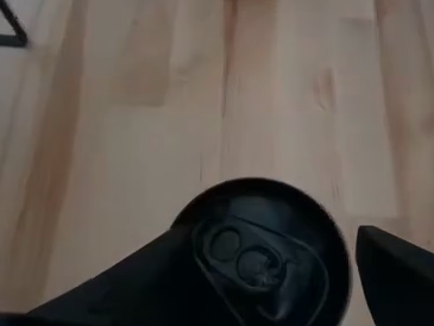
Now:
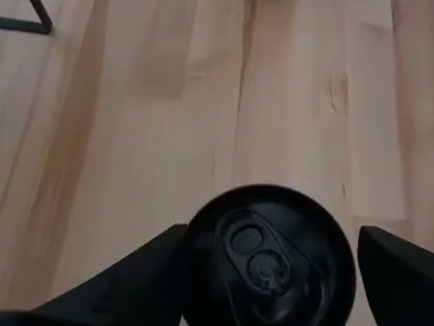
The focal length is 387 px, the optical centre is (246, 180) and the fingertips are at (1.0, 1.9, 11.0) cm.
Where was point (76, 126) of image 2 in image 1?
[58, 137]
